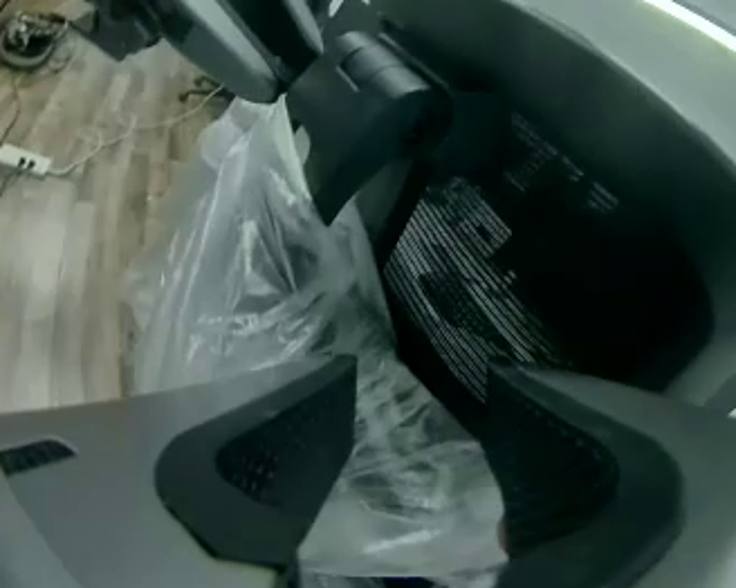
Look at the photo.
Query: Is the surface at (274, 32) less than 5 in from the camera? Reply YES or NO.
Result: NO
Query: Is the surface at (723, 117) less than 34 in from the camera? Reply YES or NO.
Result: NO
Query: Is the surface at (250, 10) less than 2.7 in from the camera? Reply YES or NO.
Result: NO
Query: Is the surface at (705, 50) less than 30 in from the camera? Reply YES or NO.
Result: NO
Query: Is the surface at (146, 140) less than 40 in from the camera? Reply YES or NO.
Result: NO
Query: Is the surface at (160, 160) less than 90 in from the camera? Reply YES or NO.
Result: YES
